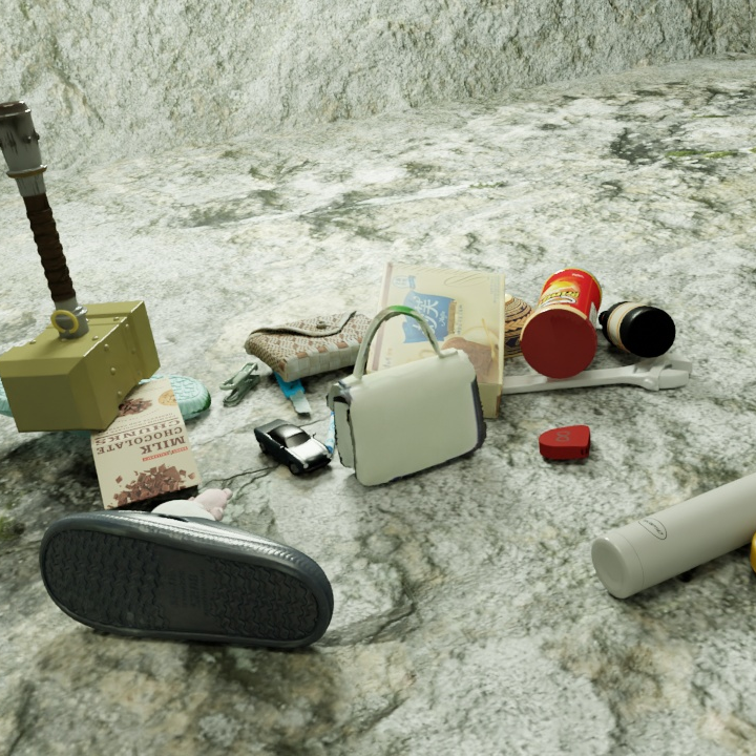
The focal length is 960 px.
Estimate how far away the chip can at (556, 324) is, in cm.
118.4
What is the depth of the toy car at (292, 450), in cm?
104.4
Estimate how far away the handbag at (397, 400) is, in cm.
98.4
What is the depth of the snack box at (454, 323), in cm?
113.9
